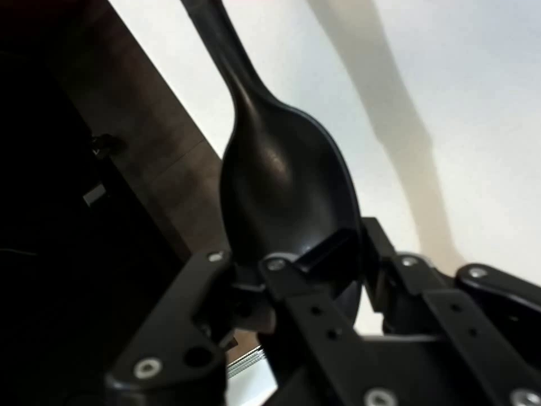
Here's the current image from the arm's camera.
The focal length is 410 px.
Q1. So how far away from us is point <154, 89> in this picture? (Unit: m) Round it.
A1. 1.18m

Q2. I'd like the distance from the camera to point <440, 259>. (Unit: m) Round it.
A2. 0.24m

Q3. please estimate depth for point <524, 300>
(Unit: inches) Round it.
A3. 4in

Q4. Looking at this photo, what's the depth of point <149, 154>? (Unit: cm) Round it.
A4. 121cm

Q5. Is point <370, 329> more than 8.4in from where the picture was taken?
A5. nope

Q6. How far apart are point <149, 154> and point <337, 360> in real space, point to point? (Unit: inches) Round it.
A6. 47in

